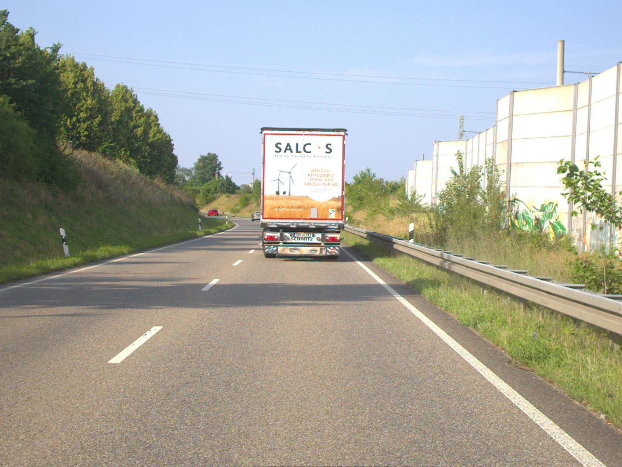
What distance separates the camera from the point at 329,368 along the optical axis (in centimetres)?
1290

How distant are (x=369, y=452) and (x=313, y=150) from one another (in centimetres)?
3136

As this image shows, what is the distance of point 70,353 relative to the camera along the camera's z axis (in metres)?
14.1

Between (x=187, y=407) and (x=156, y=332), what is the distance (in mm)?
6240

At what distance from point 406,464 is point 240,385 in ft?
12.3

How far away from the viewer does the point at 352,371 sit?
12.7 meters

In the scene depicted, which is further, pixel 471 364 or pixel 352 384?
pixel 471 364

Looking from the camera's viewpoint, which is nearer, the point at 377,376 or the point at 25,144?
the point at 377,376

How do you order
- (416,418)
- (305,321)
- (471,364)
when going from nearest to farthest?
(416,418), (471,364), (305,321)

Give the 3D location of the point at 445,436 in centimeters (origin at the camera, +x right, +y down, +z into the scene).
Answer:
(92, 138, 912)

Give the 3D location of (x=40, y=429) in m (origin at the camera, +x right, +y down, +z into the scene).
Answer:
(-1.87, 1.34, 9.20)

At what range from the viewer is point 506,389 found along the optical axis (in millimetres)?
11498

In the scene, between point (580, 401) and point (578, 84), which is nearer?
point (580, 401)

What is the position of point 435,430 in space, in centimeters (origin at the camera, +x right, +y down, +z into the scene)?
(87, 137, 933)

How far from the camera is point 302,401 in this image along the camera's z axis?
10636 mm

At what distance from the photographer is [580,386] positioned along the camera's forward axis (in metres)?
10.8

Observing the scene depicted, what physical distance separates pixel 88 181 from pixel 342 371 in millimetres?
54704

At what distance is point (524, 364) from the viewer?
1300 centimetres

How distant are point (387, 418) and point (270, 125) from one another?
1177 inches

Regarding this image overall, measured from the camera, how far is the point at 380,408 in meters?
10.4

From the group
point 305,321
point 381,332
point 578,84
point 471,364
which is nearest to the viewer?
point 471,364

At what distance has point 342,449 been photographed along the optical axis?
28.2 ft

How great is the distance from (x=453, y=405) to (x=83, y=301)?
480 inches
